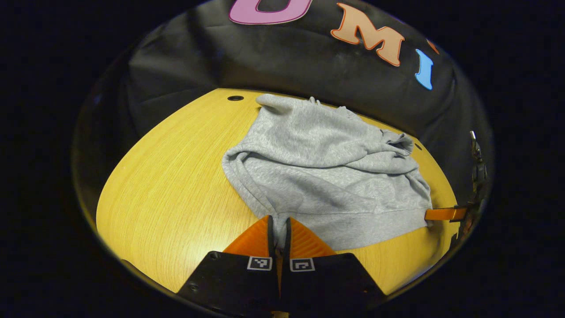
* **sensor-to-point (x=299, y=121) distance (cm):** 24.2
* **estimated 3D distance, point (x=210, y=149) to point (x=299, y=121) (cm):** 16.8
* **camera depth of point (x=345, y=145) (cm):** 25.6
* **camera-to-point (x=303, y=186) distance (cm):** 18.8
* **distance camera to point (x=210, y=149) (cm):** 22.6
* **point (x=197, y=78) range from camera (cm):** 39.0
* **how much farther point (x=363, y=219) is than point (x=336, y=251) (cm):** 2.8
